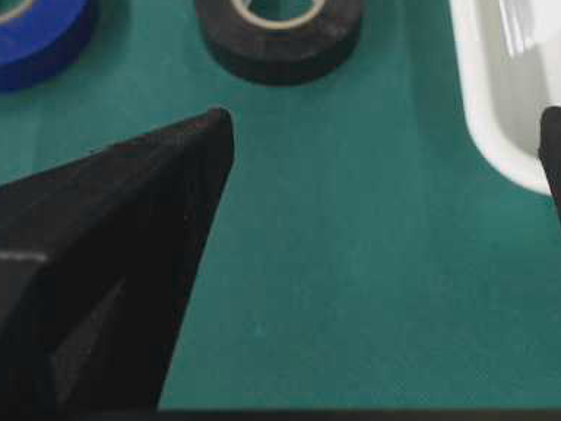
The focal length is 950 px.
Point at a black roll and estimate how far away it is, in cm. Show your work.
Location: (291, 51)
Opposite edges: (196, 5), (361, 5)
Size in the image = 361 − 196 = 165 px
True size ≈ 6.3 cm
Distance = focal length × true size / size in the image = 950 × 6.3 / 165 = 36.3 cm
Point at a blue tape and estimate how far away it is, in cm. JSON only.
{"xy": [15, 51], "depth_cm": 34.4}
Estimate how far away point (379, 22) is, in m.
0.382
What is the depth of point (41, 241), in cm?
9.3
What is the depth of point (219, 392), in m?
0.304
